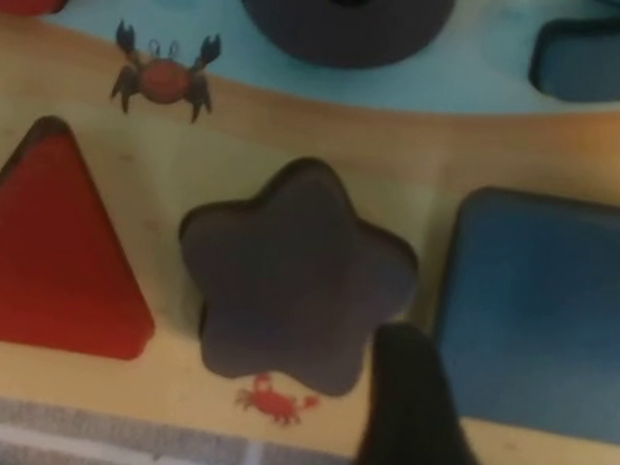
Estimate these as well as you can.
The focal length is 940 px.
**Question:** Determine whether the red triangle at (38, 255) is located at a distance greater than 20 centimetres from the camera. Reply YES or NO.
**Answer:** NO.

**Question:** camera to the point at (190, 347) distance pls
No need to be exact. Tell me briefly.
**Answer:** 15 centimetres or so.

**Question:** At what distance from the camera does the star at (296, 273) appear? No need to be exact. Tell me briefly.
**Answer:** Depth: 14 centimetres.

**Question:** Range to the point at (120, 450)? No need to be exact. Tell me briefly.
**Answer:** 16 centimetres or so.

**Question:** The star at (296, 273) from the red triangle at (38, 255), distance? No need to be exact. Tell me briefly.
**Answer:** approx 4 centimetres

